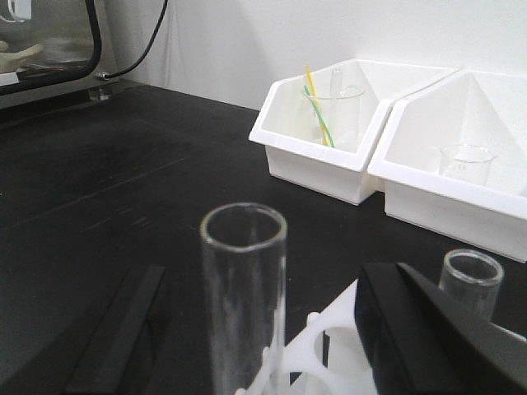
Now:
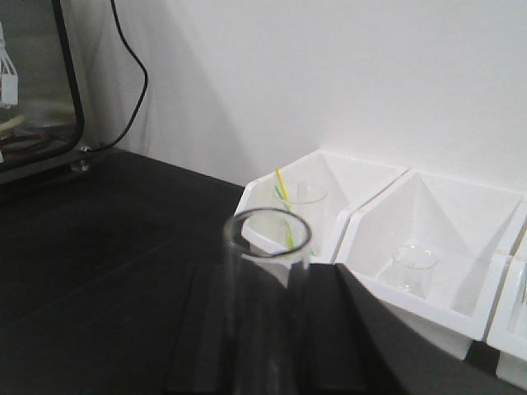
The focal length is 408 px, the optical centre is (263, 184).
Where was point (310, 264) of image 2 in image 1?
on the gripper
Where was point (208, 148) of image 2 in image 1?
[231, 72]
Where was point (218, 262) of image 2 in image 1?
[240, 176]
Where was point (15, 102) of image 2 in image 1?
[28, 17]
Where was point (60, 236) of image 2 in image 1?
[75, 153]
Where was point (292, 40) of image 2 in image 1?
out of view
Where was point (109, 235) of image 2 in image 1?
[125, 153]
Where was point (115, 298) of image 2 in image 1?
[129, 204]
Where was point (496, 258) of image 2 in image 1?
out of view
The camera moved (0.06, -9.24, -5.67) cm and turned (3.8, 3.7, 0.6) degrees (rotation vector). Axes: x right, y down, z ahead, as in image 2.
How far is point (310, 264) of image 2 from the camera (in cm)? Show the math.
Match in image 1: it moves with the camera, so can't triangulate
Depth ≈ 10.9 cm
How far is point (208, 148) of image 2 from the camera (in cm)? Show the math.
Match in image 1: (231, 72)
Lens distortion: small
Corrected for the turn = (231, 72) rotated by (-3.8, -3.7, -0.6) degrees = (204, 100)
Shift in y = 100 - 148 = -48 px
Pixels from centre = 100 - 184 = -84 px
Depth = (focal length · move down - pixels from centre · move ahead) / shift = (408 · (-9.24) - (-84) · (-5.67)) / (-48) = (-3769.92 - 476.28) / (-48) = -4246.2 / (-48) = 88.5 cm
